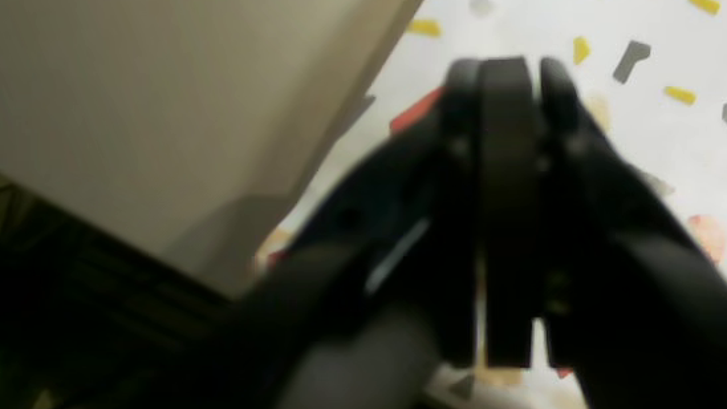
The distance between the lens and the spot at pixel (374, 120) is 190mm.
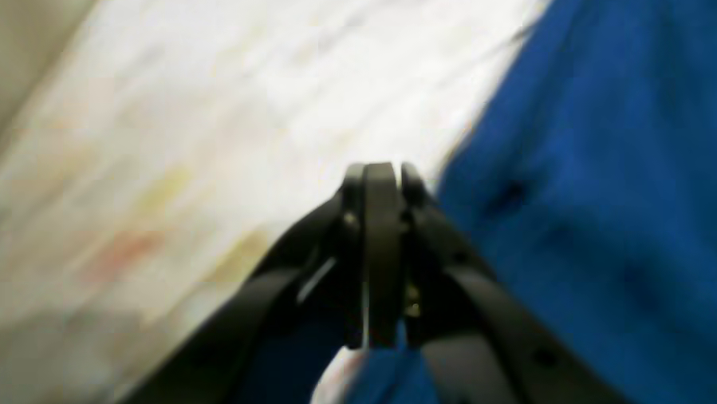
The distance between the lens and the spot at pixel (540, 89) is 183mm.
